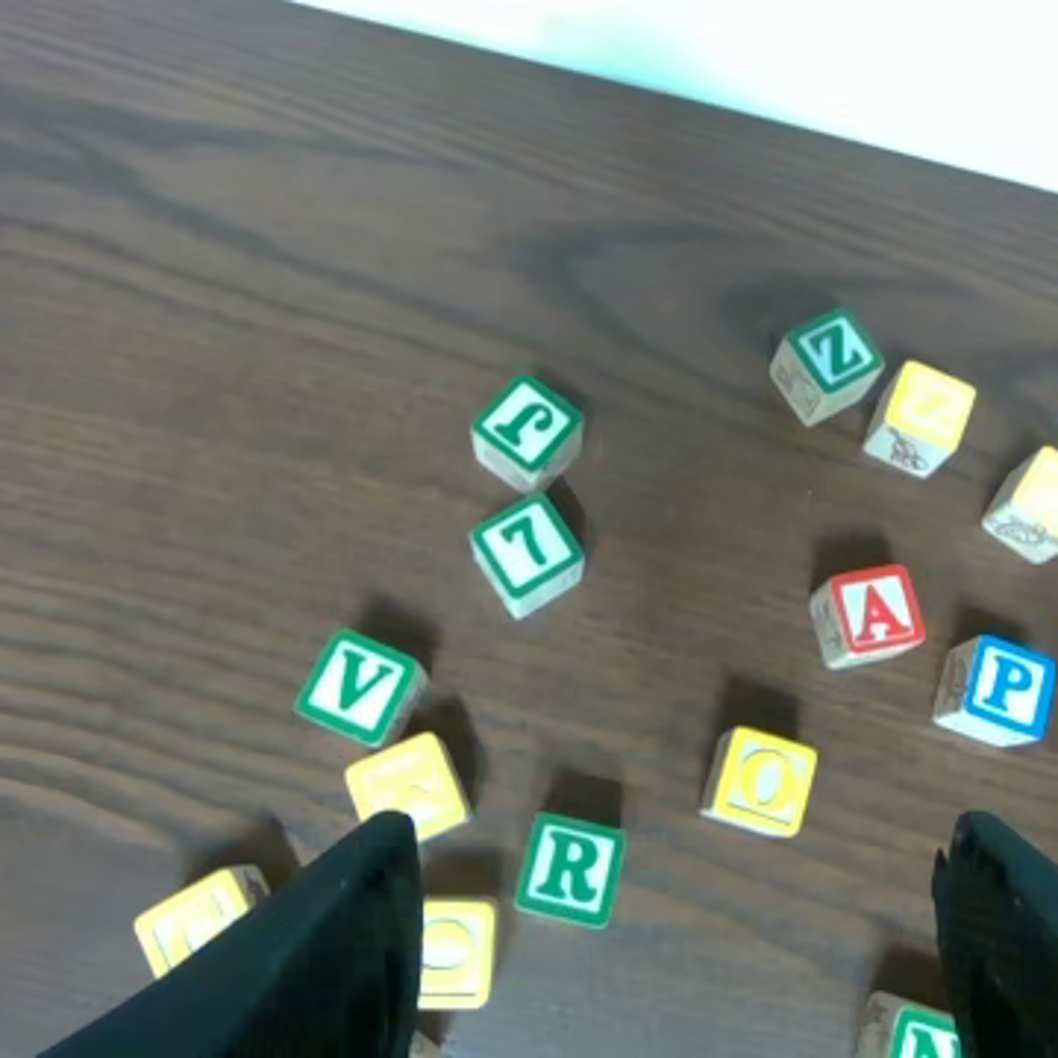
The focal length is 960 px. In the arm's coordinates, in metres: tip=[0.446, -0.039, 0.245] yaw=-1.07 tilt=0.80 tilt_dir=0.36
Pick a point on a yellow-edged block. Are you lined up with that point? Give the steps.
Yellow-edged block: at (762, 780)
Where the gripper would land, going straight down: (566, 864)
Gap right in the image ≈ 0.064 m
Gap up in the image ≈ 0.027 m
Image right, in the arm's axes = (cos(yaw), sin(yaw)) = (cos(-1.07), sin(-1.07)) = (0.480, -0.877)
Image up, in the arm's axes = (-sin(yaw), cos(yaw)) = (0.877, 0.480)
Move = gap right × image right + gap up × image up = 0.064 × (0.480, -0.877) + 0.027 × (0.877, 0.480) = (0.054, -0.043) m
New position = tip + move = (0.446, -0.039) + (0.054, -0.043) = (0.500, -0.082) m
Distance to move = √(0.054² + (-0.043)²) = 0.069 m
Lined up (within 0.02 m)? 0.069 ≥ 0.02, so no
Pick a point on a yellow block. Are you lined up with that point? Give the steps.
Yellow block: at (207, 897)
Where the gripper would land, going straight down: (566, 864)
Gap right in the image ≈ -0.107 m
Gap up in the image ≈ -0.012 m
Image right, in the arm's axes = (cos(yaw), sin(yaw)) = (cos(-1.07), sin(-1.07)) = (0.480, -0.877)
Image up, in the arm's axes = (-sin(yaw), cos(yaw)) = (0.877, 0.480)
Move = gap right × image right + gap up × image up = -0.107 × (0.480, -0.877) + (-0.012) × (0.877, 0.480) = (-0.062, 0.088) m
New position = tip + move = (0.446, -0.039) + (-0.062, 0.088) = (0.384, 0.049) m
Distance to move = √((-0.062)² + 0.088²) = 0.108 m
Lined up (within 0.02 m)? 0.108 ≥ 0.02, so no
